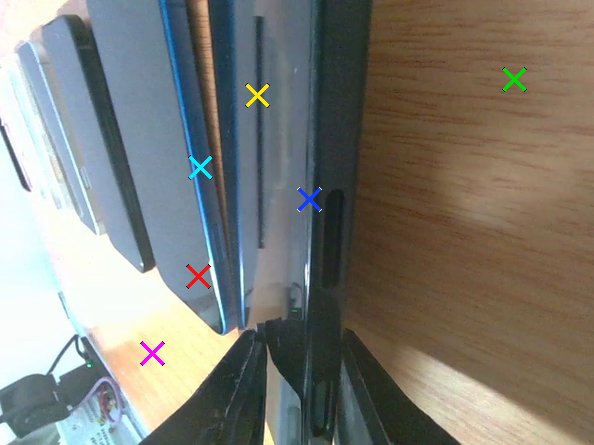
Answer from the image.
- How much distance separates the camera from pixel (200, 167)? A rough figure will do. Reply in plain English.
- The z-distance from the camera to pixel (200, 167) is 13 cm.
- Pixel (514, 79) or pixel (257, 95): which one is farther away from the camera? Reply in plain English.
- Of the pair pixel (514, 79) and pixel (257, 95), the one farther out is pixel (257, 95).
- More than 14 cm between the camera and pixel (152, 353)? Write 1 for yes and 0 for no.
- 1
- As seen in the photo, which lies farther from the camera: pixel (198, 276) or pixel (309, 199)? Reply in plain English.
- Between pixel (198, 276) and pixel (309, 199), the object deeper in the scene is pixel (198, 276).
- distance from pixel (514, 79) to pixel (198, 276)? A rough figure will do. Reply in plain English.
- Pixel (514, 79) and pixel (198, 276) are 14 cm apart.
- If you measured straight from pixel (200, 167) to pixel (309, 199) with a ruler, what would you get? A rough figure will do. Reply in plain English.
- The Euclidean distance from pixel (200, 167) to pixel (309, 199) measures 7 cm.
